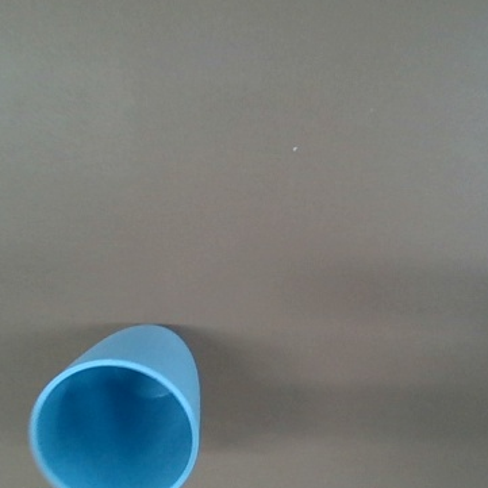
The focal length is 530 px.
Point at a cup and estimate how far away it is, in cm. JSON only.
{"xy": [115, 422], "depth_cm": 31.0}
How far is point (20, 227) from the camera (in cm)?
32.2
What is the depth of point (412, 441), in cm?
35.6
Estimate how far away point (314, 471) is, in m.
0.362
